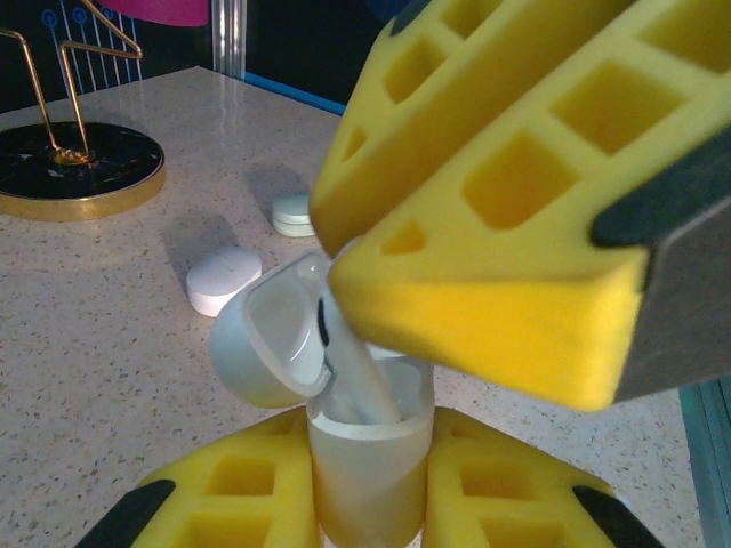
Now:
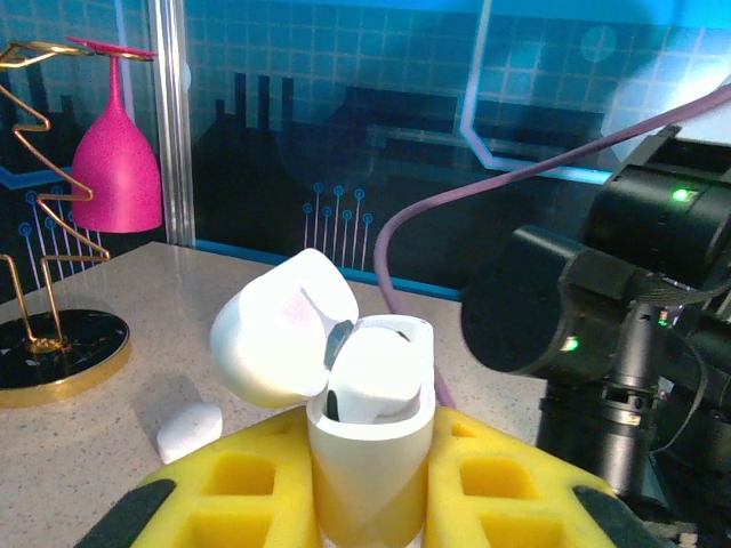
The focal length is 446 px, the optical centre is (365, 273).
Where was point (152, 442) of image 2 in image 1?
[181, 282]
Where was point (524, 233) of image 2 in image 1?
moved
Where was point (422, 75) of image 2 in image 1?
out of view
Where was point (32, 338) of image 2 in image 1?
[56, 147]
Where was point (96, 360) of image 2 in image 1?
[126, 182]
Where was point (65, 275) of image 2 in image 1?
[98, 87]
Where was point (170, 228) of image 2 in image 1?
[218, 53]
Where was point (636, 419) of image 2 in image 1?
out of view
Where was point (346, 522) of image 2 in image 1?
moved
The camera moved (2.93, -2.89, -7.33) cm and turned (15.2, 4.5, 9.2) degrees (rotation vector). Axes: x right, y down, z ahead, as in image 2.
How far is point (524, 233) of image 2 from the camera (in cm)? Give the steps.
In image 1: it moved, so can't triangulate
Depth by eye: about 20.7 cm
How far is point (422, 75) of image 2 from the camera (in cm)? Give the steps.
In image 1: out of view, so can't triangulate
Depth by eye: about 65.5 cm
